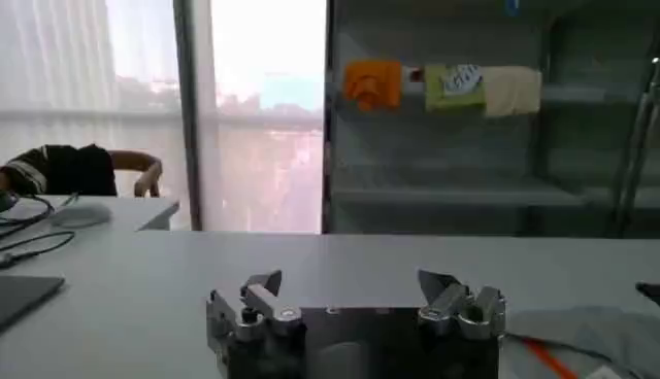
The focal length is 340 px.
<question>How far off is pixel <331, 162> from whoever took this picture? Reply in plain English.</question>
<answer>From the viewpoint of this photo, pixel <331, 162> is 41.8 inches away.</answer>
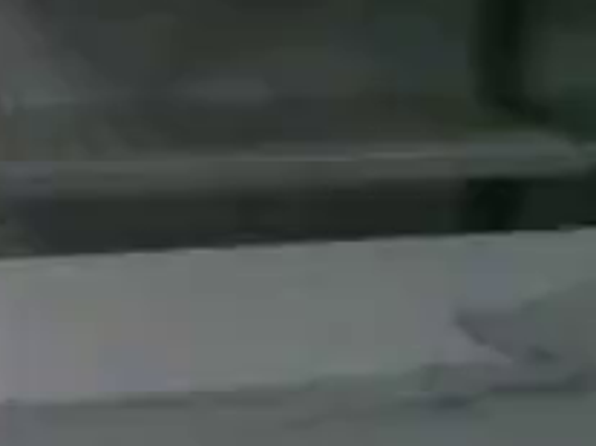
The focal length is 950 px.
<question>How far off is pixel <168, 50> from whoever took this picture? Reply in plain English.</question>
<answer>From the viewpoint of this photo, pixel <168, 50> is 64.5 inches away.</answer>
